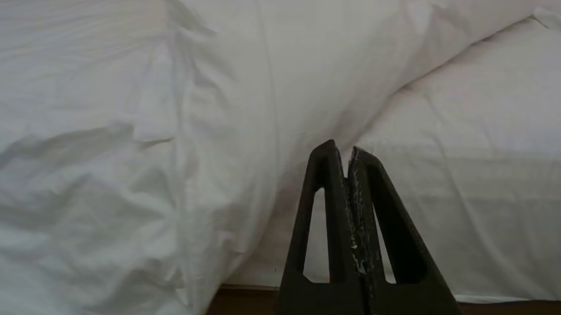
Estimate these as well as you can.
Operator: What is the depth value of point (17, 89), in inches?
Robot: Roughly 23.3 inches
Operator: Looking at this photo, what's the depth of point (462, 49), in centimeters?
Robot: Roughly 66.2 centimeters
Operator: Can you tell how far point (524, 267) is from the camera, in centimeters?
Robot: Roughly 49.8 centimeters
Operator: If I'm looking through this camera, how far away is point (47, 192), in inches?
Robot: Roughly 20.6 inches
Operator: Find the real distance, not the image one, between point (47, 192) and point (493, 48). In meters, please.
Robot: Roughly 0.755 meters
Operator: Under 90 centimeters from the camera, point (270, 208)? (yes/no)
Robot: Yes
